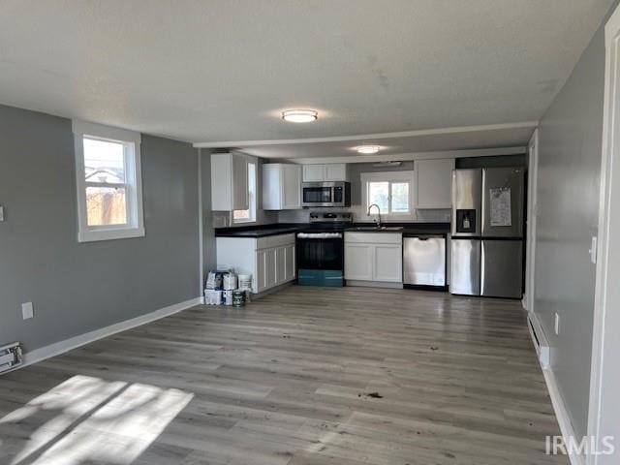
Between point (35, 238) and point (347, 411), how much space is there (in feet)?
9.67

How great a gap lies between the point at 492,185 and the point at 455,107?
260cm

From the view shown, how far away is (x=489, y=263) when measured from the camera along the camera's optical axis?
5.85 m

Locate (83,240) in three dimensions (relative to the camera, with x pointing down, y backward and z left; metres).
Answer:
(0.08, -4.03, 2.16)

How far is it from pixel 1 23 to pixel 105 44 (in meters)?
0.43

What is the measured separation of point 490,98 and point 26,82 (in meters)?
3.32

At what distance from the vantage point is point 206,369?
134 inches

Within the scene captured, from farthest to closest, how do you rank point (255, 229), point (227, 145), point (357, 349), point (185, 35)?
point (255, 229), point (227, 145), point (357, 349), point (185, 35)

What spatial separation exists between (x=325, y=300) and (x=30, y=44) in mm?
4517

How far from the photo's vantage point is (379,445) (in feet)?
7.59

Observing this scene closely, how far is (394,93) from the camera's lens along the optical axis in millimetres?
3121

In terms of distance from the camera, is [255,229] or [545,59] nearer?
[545,59]

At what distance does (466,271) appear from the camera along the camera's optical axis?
597cm

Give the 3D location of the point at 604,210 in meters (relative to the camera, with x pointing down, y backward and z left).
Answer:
(-0.09, -1.73, -1.21)

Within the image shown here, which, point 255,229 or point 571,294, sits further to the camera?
point 255,229

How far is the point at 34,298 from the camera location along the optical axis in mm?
3596

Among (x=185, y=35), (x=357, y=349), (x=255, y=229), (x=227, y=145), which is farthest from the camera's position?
(x=255, y=229)

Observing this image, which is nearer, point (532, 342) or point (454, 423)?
point (454, 423)

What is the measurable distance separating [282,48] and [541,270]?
3054 mm

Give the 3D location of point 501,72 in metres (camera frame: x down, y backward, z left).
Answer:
(-1.01, -2.66, -1.21)

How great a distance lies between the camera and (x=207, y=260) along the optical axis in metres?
5.83

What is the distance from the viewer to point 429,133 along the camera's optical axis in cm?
464

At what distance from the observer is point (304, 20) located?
6.22ft
